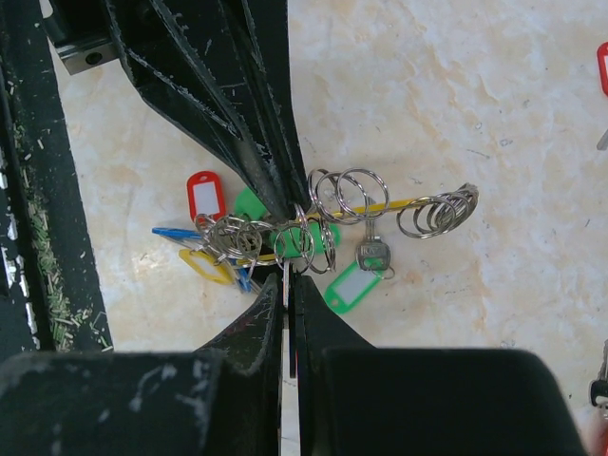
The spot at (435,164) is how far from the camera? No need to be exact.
about 28 cm
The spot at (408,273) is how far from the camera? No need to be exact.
about 27 cm
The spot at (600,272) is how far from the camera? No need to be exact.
about 29 cm
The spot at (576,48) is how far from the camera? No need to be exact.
about 30 cm
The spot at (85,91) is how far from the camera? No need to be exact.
about 25 cm
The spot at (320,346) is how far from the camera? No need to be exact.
about 8 cm
